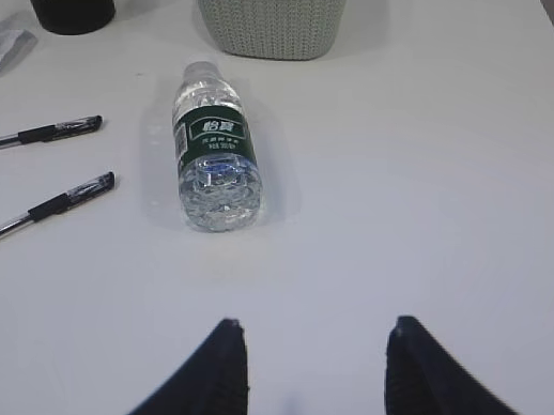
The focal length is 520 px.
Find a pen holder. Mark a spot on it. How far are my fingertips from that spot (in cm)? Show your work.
Where the fingertips would meet: pixel (314, 333), depth: about 12.1 cm
Pen holder: pixel (271, 22), depth: about 49.4 cm
Forward = object depth - fingertip depth = 49.4 - 12.1 = 37.3 cm
Right of the fingertips: about -4.4 cm
Down from the fingertips: about -21.3 cm
Straight-line distance = sqrt(forward^2 + right^2 + down^2) = sqrt(37.3^2 + (-4.4)^2 + (-21.3)^2) = 43.2 cm
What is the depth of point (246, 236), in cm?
40.1
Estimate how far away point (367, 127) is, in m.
0.48
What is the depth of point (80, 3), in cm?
53.2
